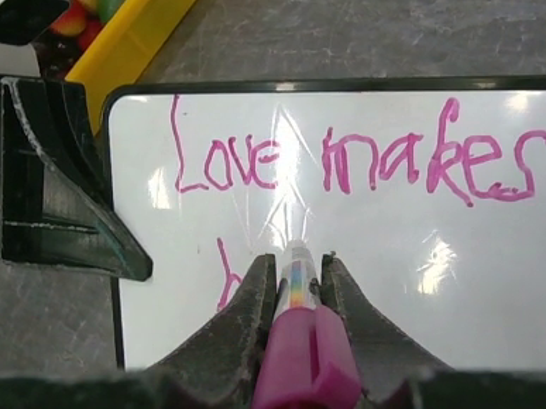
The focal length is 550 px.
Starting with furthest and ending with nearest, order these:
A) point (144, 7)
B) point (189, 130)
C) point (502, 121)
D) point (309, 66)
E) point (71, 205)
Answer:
point (144, 7), point (309, 66), point (71, 205), point (189, 130), point (502, 121)

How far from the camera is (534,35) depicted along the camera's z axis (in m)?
0.381

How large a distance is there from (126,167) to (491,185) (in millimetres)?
186

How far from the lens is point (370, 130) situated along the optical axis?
0.759 ft

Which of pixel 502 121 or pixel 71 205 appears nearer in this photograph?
pixel 502 121

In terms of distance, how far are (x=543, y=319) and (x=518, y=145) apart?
0.225 feet

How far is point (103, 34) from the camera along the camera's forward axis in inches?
19.26

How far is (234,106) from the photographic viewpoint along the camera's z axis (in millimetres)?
261

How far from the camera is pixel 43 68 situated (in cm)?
53.0

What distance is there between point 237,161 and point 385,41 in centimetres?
22.9

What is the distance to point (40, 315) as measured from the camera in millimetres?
451

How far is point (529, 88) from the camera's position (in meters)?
0.201

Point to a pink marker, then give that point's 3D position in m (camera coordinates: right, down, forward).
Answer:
[299, 374], at (0.004, 0.023, 0.075)

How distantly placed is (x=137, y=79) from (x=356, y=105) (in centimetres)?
36.0

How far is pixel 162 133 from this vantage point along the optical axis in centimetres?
28.3

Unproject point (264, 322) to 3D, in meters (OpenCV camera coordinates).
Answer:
(-0.001, 0.021, 0.100)

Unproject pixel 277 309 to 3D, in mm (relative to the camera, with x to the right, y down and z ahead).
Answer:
(1, 21, 109)

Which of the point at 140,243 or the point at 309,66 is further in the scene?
the point at 309,66
